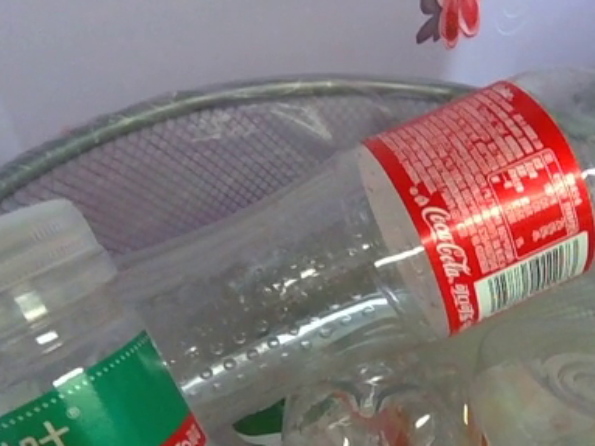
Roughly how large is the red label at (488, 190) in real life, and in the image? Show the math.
Physical size ≈ 5.7 cm
Opposite edges: (449, 104), (535, 292)
Apparent size = √((535 − 449)² + (292 − 104)²) = 207 px
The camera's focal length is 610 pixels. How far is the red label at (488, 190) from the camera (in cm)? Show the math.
Distance = focal length × physical size / apparent size = 610 × 5.7 / 207 = 16.8 cm
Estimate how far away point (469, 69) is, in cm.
55.5
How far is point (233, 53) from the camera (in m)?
0.399
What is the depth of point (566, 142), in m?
0.159
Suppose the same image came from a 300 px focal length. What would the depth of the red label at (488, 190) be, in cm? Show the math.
Distance = focal length × physical size / apparent size = 300 × 5.7 / 207 = 8.3 cm
